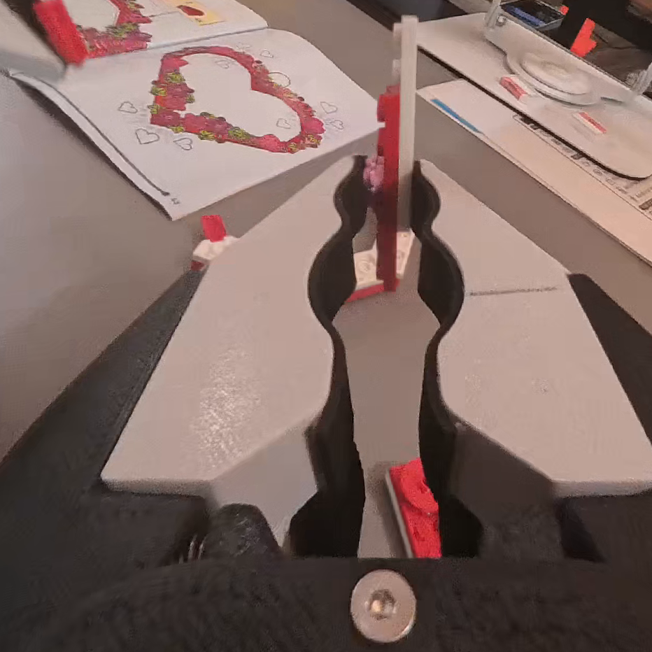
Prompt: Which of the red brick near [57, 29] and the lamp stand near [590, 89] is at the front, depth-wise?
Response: The red brick.

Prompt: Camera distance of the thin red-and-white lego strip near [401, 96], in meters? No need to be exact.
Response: ~0.11m.

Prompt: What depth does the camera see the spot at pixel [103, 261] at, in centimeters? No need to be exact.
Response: ~22cm.

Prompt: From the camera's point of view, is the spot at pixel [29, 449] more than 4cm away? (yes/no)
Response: Yes.

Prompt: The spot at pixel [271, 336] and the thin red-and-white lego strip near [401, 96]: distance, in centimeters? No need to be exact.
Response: ~6cm.

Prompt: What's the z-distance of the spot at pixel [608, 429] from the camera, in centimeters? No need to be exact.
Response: ~7cm.

